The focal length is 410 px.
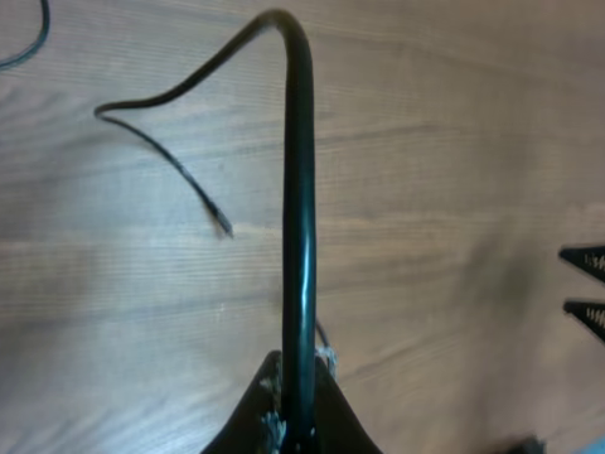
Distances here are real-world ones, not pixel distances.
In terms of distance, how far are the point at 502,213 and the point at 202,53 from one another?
1.553ft

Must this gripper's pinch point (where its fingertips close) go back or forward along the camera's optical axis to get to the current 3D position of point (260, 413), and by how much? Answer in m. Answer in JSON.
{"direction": "back", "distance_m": 0.031}

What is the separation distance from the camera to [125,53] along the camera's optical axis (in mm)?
369

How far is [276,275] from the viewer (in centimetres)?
44.1

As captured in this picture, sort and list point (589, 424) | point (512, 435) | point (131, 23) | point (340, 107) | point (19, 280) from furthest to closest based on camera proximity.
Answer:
point (589, 424) → point (512, 435) → point (340, 107) → point (131, 23) → point (19, 280)

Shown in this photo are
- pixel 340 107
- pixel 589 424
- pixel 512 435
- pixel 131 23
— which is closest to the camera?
pixel 131 23

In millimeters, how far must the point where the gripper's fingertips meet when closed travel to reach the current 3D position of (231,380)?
354

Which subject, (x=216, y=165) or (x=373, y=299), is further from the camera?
(x=373, y=299)

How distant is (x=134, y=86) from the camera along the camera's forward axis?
0.373 metres

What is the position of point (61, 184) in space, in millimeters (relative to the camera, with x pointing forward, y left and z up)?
(347, 206, 36)

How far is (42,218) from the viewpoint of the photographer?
0.341 metres

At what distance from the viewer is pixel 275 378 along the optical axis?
7.7cm

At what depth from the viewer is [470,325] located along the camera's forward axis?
0.583 metres

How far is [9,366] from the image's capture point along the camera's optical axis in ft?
1.085

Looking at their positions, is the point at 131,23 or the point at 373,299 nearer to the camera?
the point at 131,23

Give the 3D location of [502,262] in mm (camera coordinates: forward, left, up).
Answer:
(612, -299, -54)

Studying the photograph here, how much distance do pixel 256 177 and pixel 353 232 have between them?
136 mm

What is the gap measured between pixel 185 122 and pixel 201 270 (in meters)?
0.144

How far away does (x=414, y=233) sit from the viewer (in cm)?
53.1

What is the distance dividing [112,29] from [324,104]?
224 mm

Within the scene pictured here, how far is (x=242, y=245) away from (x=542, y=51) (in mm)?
585

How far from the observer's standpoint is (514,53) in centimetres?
62.1

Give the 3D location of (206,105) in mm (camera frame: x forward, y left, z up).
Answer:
(404, 95, 120)

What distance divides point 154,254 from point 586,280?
72.9 cm

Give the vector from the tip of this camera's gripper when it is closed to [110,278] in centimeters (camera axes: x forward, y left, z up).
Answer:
(27.0, 17.1, -1.2)

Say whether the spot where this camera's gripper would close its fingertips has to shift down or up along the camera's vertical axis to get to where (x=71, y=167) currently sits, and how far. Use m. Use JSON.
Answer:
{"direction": "up", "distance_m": 0.086}

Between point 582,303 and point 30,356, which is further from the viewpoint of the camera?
point 582,303
